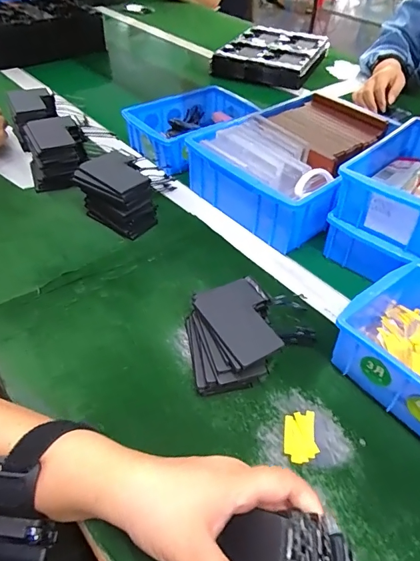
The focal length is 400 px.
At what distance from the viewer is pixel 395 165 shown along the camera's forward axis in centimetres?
50.7

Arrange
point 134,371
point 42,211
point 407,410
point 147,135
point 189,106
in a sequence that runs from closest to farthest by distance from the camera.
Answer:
point 407,410 < point 134,371 < point 42,211 < point 147,135 < point 189,106

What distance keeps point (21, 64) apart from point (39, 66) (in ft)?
0.136

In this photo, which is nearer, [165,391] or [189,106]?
[165,391]

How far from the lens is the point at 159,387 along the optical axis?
1.215 feet

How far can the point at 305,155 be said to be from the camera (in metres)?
0.544

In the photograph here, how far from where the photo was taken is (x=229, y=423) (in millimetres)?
346

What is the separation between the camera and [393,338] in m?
0.380

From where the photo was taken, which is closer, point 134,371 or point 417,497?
point 417,497

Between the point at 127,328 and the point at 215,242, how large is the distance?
16.6 cm

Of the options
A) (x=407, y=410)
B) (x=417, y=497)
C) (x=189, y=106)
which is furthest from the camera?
(x=189, y=106)

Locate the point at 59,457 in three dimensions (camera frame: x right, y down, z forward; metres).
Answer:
(-0.097, 0.113, 0.258)

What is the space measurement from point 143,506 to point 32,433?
0.299 feet

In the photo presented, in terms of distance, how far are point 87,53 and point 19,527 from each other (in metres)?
1.037

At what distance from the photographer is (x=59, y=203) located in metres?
0.568

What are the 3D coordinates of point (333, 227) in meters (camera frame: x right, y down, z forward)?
(0.145, -0.062, 0.472)

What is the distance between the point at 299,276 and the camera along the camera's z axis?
0.481m

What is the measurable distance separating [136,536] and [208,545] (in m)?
0.043

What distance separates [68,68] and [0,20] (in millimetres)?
164

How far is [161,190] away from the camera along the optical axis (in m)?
0.599

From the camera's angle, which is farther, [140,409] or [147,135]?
[147,135]

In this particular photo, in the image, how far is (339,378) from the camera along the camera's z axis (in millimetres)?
391

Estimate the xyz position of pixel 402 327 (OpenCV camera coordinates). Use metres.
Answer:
(0.190, 0.046, 0.397)
